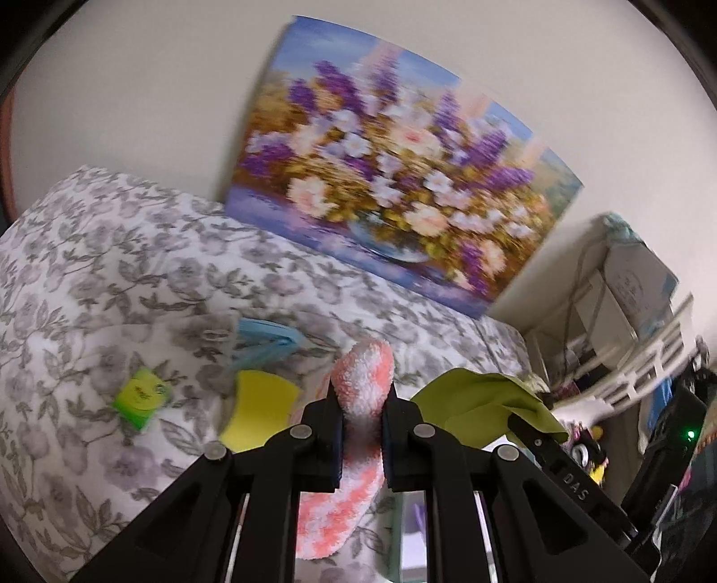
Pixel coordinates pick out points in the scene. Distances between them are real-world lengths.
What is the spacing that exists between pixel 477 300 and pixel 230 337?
482mm

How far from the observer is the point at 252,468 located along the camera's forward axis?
2.56 inches

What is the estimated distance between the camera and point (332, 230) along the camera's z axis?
47.8cm

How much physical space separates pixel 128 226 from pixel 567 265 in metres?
0.95

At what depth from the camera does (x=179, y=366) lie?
275 mm

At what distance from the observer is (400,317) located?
488 mm

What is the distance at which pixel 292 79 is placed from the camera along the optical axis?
1.005ft

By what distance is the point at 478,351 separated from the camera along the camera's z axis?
0.53 meters

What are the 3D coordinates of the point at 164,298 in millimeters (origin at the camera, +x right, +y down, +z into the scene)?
(-267, -13, 314)

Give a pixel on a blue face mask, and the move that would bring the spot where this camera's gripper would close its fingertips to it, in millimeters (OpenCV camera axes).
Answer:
(264,343), offset (-105, 5, 167)

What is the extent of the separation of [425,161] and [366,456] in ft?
1.40

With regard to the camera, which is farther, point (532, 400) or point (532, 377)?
point (532, 377)

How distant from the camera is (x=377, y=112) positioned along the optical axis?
1.119 ft

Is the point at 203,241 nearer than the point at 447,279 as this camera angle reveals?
Yes

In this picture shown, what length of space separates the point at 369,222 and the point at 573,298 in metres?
0.60

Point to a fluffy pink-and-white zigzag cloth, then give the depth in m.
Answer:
[365,380], 0.095 m

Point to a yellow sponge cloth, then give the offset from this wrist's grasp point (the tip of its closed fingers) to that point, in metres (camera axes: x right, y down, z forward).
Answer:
[260,411], offset (-0.100, 0.072, 0.128)

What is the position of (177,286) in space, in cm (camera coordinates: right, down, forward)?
(-25.8, -3.1, 33.4)

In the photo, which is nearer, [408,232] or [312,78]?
[312,78]

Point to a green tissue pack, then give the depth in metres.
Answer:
(141, 397), 0.213 metres

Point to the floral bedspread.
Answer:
[112,277]

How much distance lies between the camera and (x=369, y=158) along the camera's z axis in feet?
1.28
